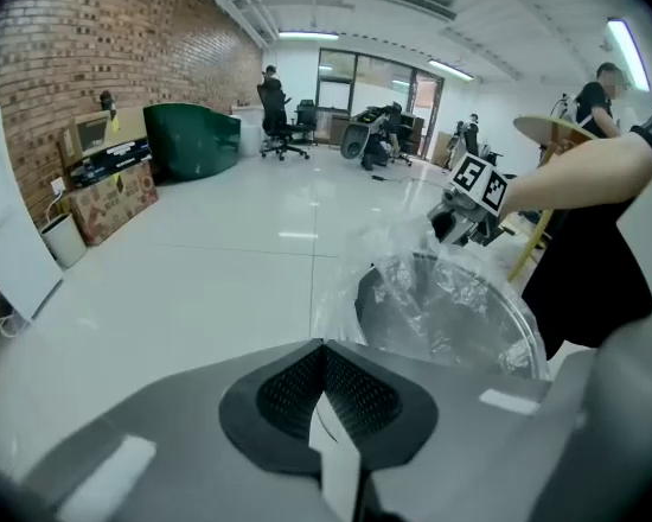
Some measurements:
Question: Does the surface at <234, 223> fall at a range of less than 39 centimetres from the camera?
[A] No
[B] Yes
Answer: A

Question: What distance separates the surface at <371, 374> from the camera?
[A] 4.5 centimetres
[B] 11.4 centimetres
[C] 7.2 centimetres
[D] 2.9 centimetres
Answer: C

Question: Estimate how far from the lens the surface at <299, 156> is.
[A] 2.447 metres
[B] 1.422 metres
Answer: A

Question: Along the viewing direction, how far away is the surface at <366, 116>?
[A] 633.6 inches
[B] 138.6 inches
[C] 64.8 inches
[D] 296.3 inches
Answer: C

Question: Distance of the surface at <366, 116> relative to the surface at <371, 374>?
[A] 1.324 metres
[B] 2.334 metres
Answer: B

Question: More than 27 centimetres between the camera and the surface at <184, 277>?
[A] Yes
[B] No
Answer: A

